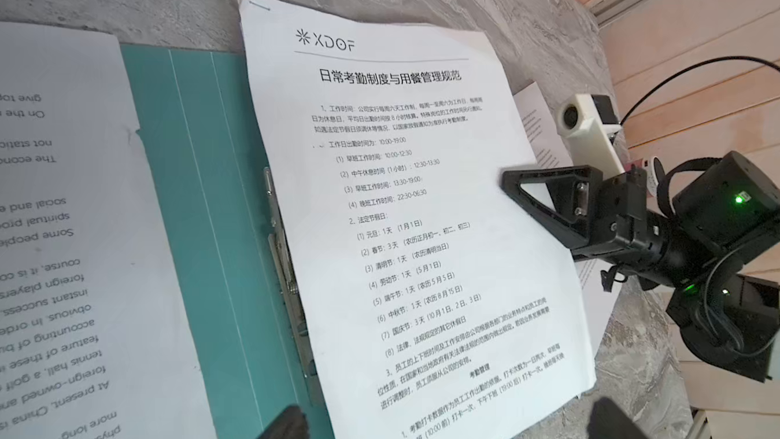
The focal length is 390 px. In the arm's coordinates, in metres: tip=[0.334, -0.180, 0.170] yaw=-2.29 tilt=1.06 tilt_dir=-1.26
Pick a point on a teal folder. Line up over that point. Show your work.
Teal folder: at (191, 92)
Spot straight below the gripper: (234, 397)
Offset right in the image ≈ -0.052 m
Offset up in the image ≈ 0.147 m
Image right, in the arm's axes = (cos(yaw), sin(yaw)) = (cos(-2.29), sin(-2.29)) = (-0.659, -0.752)
Image up, in the arm's axes = (-sin(yaw), cos(yaw)) = (0.752, -0.659)
Move = offset right × image right + offset up × image up = -0.052 × (-0.659, -0.752) + 0.147 × (0.752, -0.659) = (0.145, -0.058) m
New position = tip + move = (0.334, -0.180) + (0.145, -0.058) = (0.479, -0.238) m
Length of the move = √(0.145² + (-0.058)²) = 0.156 m
Lined up already (within 0.02 m)? 0.156 ≥ 0.02, so no
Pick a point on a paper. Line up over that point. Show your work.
Paper: at (442, 297)
Spot straight below the gripper: (234, 397)
Offset right in the image ≈ 0.119 m
Offset up in the image ≈ 0.056 m
Image right, in the arm's axes = (cos(yaw), sin(yaw)) = (cos(-2.29), sin(-2.29)) = (-0.659, -0.752)
Image up, in the arm's axes = (-sin(yaw), cos(yaw)) = (0.752, -0.659)
Move = offset right × image right + offset up × image up = 0.119 × (-0.659, -0.752) + 0.056 × (0.752, -0.659) = (-0.036, -0.126) m
New position = tip + move = (0.334, -0.180) + (-0.036, -0.126) = (0.298, -0.306) m
Length of the move = √((-0.036)² + (-0.126)²) = 0.131 m
Lined up already (within 0.02 m)? 0.131 ≥ 0.02, so no
